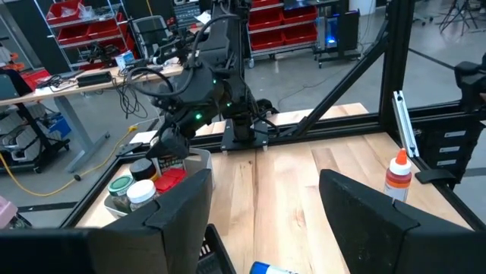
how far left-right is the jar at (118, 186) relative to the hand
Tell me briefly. Looks like 232mm left.
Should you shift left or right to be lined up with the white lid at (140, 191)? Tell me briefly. Left, I think.
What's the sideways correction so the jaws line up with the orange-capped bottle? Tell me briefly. Approximately 224mm right.
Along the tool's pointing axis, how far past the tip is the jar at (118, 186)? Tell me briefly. 276mm along the approach axis.
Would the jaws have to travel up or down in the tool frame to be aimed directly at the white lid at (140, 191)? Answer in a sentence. Move the gripper down.
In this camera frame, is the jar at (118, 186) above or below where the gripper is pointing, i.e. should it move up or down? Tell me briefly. Down, in the image.
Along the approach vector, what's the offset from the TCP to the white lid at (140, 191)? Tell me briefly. Estimated 251mm.
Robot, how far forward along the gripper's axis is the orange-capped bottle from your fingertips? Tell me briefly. About 235mm along the axis.
